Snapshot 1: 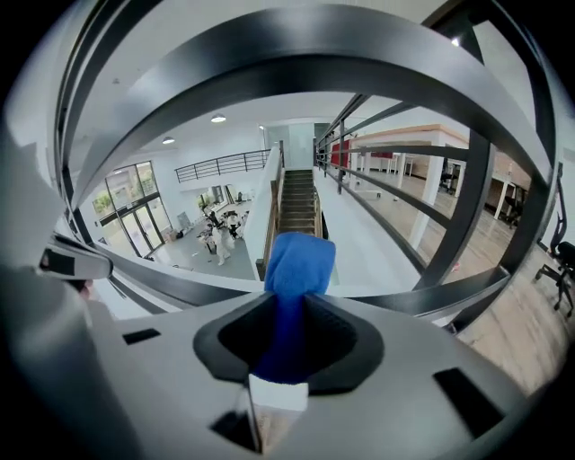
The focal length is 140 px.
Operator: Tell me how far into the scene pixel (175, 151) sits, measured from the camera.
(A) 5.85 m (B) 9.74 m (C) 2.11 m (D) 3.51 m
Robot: A
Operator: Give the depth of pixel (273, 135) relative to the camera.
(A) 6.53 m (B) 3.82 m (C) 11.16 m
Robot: A
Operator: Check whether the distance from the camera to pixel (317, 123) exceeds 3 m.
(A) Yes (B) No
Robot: A
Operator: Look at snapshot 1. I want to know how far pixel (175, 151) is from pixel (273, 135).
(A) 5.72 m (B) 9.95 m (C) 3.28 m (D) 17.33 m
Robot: A
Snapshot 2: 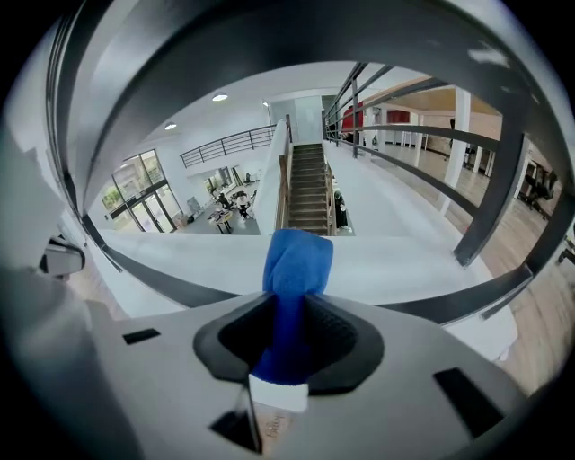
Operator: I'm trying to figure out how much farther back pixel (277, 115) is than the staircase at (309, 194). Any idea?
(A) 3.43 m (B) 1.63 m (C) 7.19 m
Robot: B
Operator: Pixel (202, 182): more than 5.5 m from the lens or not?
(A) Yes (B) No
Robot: A
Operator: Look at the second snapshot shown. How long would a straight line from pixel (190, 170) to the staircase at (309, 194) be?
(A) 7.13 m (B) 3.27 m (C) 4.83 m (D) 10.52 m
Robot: A
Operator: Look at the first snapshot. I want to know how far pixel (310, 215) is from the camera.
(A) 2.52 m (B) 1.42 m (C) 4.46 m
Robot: C
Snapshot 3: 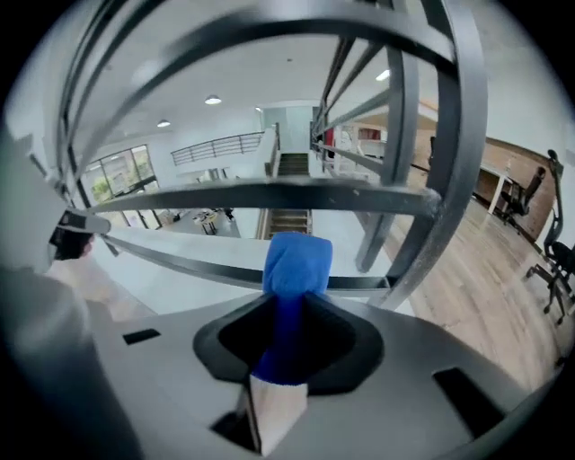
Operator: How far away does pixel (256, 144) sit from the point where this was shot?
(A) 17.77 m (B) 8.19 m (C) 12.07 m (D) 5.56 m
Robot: D
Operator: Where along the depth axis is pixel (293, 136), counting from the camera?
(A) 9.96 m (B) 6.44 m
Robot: B
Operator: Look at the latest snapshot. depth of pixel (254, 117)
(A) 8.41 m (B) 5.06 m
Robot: B
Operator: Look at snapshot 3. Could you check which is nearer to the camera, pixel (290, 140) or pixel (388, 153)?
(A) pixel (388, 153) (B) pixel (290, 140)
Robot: A
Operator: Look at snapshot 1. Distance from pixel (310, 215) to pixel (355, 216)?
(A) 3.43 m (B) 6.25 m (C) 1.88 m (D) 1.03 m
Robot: A
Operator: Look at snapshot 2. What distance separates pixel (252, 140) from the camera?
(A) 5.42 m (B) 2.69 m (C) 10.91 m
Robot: A
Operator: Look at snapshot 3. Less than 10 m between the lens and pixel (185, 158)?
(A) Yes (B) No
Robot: A
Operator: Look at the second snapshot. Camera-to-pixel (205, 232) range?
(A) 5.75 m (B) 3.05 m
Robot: A
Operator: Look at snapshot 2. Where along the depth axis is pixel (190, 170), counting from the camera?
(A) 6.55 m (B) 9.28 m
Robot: A
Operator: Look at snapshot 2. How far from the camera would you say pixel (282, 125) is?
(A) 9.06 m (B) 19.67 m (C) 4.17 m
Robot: C
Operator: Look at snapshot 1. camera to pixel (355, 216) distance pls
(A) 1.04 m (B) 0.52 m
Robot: A
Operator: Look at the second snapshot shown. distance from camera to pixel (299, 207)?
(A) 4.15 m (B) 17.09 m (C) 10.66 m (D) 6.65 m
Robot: A
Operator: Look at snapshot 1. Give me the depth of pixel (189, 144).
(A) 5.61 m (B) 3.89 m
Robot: A
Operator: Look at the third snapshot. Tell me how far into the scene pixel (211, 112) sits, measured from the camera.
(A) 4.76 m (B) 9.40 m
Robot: A
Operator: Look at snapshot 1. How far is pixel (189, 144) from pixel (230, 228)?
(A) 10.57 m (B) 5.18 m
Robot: B
